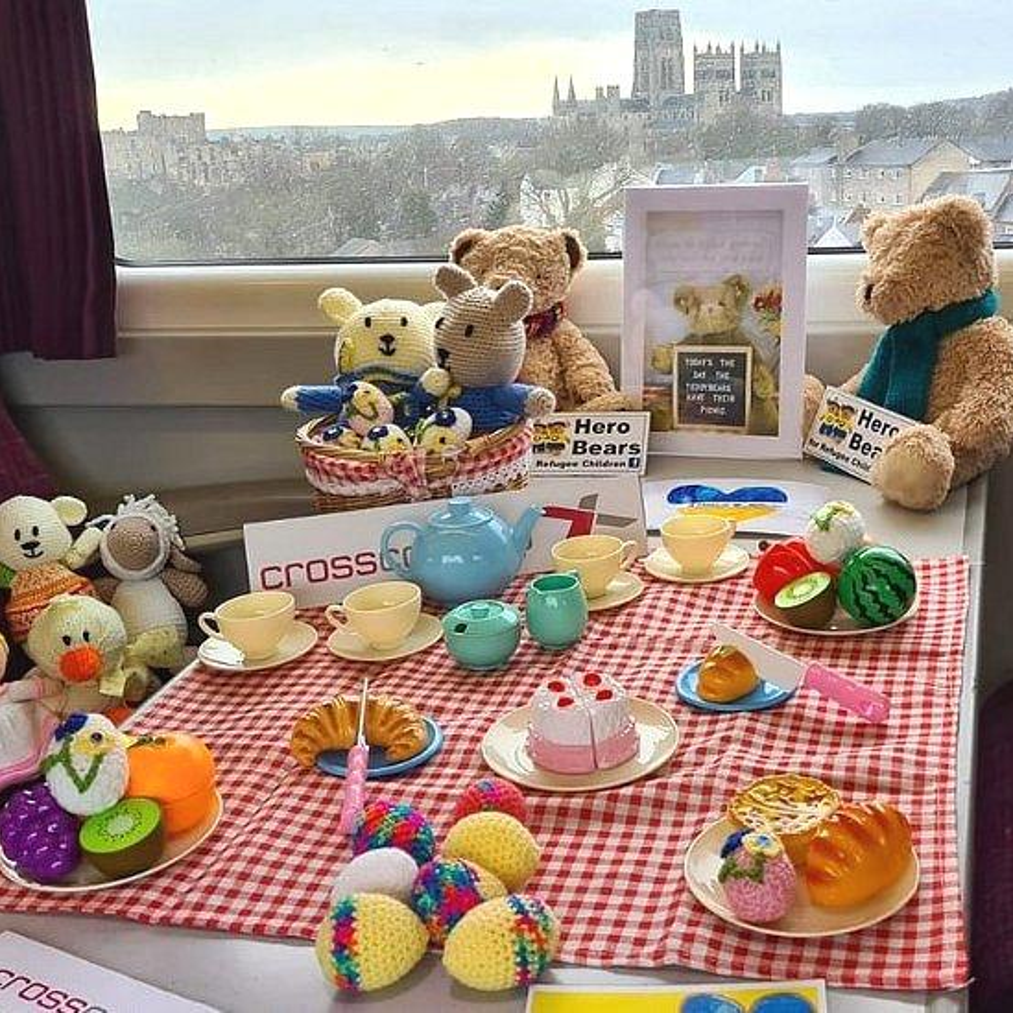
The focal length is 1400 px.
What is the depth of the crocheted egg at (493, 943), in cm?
88.7
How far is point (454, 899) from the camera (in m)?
0.931
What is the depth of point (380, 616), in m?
1.383
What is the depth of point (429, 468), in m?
1.567
